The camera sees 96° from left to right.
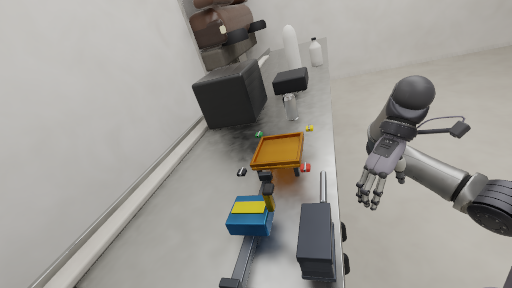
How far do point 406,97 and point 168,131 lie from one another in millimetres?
2087

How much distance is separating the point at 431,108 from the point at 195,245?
2.936m

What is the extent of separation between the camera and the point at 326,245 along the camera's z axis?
45.3 centimetres

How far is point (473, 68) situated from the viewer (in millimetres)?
3117

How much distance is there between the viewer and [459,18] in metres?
3.409

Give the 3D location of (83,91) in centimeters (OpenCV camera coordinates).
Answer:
(-111.3, -33.9, 149.0)

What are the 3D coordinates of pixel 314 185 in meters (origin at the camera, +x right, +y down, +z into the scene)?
(0.182, 0.129, 0.719)

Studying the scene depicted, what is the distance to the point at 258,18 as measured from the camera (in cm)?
404.6

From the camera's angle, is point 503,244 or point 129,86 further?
point 129,86

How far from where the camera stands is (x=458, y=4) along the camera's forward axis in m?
3.330

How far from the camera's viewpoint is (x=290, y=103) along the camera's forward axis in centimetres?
110.3

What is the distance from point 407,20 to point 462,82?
1.356 meters

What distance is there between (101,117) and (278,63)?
67.02 inches

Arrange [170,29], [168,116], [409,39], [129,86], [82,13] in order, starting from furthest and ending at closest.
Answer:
[409,39] → [170,29] → [168,116] → [129,86] → [82,13]

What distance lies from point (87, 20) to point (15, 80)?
65.0cm

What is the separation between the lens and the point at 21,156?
116.7 cm

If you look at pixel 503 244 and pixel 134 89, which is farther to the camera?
pixel 134 89

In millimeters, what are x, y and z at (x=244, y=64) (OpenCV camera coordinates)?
(-65, -447, 1297)

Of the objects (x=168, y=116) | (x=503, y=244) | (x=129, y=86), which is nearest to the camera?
(x=503, y=244)

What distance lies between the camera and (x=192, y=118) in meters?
2.576

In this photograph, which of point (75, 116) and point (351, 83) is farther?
point (351, 83)

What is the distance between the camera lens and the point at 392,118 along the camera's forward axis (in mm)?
442

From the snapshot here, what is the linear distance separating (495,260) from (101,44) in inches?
106.80
